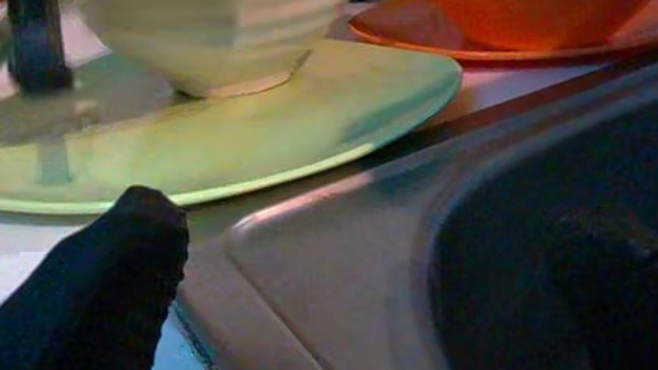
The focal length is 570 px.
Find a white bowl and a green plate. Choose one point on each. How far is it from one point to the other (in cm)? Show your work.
White bowl: pixel (224, 7), depth ≈ 23.2 cm
Green plate: pixel (238, 121), depth ≈ 24.3 cm
Gap in the image plane ≈ 4.6 cm
Depth gap = 24.3 − 23.2 = 1.1 cm
Distance = √(gap in the image plane² + depth gap²) = √(4.6² + 1.1²) = 4.7 cm
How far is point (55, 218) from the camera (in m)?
0.20
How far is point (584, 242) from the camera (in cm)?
8.9
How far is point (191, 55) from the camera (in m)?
0.25
